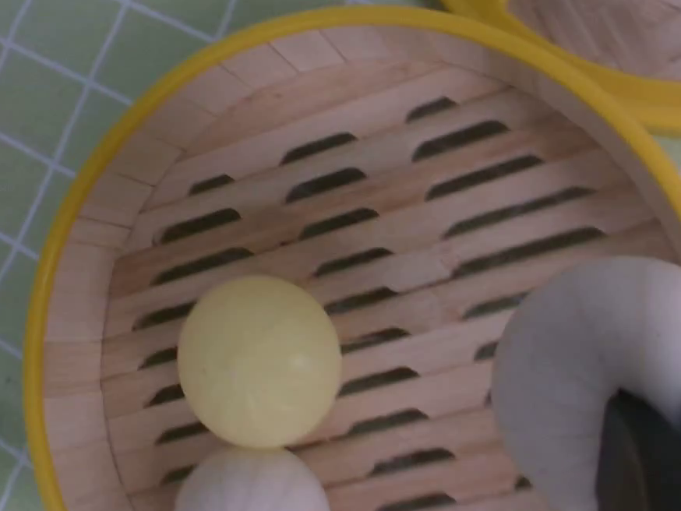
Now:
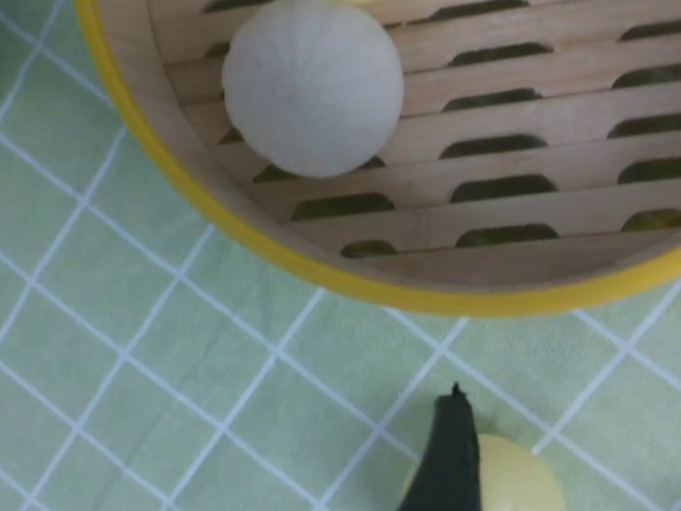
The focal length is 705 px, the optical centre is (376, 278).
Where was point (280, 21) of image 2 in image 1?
[213, 487]
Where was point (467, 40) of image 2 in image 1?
[381, 452]
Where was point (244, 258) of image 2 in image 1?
out of view
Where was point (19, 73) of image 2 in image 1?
[8, 482]
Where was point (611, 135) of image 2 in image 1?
out of view
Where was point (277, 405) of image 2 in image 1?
out of view
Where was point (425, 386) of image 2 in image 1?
out of view
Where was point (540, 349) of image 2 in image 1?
out of view
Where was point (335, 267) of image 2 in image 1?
out of view
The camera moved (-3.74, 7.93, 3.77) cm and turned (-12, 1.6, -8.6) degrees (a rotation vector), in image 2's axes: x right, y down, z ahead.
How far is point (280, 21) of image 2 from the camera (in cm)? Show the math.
In image 1: (213, 487)
Lens distortion: small
With the camera's turn undone = (213, 487) rotated by (12, -1.6, 8.6) degrees = (180, 308)
Shift in y = 308 - 21 = 287 px
Pixels from centre = 308 - 278 = 30 px
Depth = (focal length · move down - pixels from centre · move ahead) / shift = (705 · 7.93 - 30 · 3.77) / 287 = (5590.65 - 113.1) / 287 = 5477.55 / 287 = 19.1 cm
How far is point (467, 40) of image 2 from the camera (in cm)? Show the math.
In image 1: (381, 452)
Lens distortion: small
With the camera's turn undone = (381, 452) rotated by (12, -1.6, 8.6) degrees = (347, 299)
Shift in y = 299 - 40 = 259 px
Pixels from centre = 299 - 278 = 21 px
Depth = (focal length · move down - pixels from centre · move ahead) / shift = (705 · 7.93 - 21 · 3.77) / 259 = (5590.65 - 79.17) / 259 = 5511.48 / 259 = 21.3 cm
